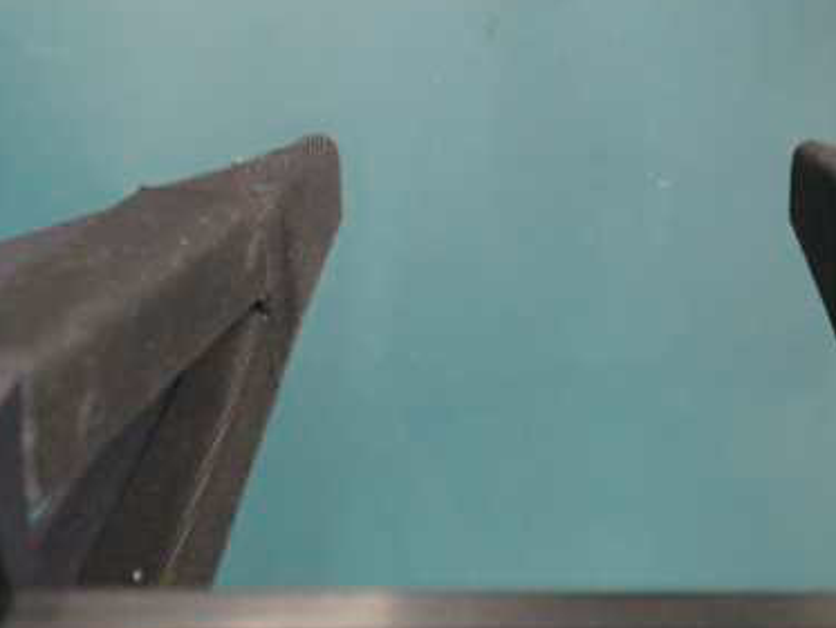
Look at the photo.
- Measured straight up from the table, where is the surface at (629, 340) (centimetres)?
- Roughly 0.0 cm
